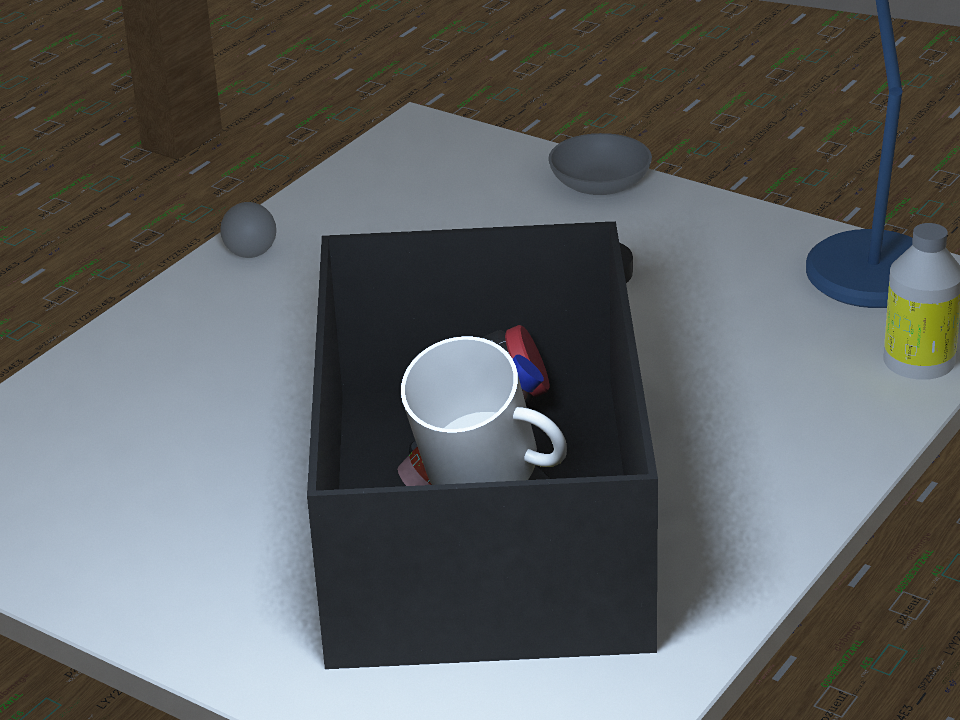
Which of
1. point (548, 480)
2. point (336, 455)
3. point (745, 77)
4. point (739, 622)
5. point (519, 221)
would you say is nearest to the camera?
point (548, 480)

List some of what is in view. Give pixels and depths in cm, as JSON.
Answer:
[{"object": "ball", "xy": [248, 229], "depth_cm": 221.0}, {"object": "mug", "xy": [469, 398], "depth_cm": 172.8}]

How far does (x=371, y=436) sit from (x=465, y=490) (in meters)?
0.357

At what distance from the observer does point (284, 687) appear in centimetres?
170.5

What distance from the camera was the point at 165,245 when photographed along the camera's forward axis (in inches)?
162.98

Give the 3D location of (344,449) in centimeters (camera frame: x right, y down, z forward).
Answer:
(-12.1, 8.0, 195.8)

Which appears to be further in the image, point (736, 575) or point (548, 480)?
point (736, 575)

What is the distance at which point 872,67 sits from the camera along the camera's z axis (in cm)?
464.3

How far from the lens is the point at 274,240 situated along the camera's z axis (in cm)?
227.5

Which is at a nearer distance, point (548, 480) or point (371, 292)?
point (548, 480)

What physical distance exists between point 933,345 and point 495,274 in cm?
40.5

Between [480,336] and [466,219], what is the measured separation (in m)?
0.322

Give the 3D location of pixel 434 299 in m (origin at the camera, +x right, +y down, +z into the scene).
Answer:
(-0.041, -0.054, 1.975)

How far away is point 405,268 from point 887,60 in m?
0.483

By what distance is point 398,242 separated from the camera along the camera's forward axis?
194.1 cm

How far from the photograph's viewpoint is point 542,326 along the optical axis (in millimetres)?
1995

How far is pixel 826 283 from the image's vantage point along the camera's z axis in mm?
2135

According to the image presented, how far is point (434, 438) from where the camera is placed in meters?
1.632
